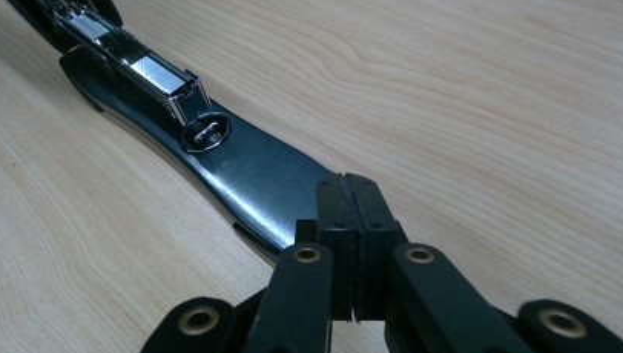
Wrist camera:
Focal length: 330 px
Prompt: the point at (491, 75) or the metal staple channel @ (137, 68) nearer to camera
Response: It looks like the metal staple channel @ (137, 68) is nearer.

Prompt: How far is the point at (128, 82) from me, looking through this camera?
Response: Around 7.6 in.

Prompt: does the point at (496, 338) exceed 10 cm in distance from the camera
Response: no

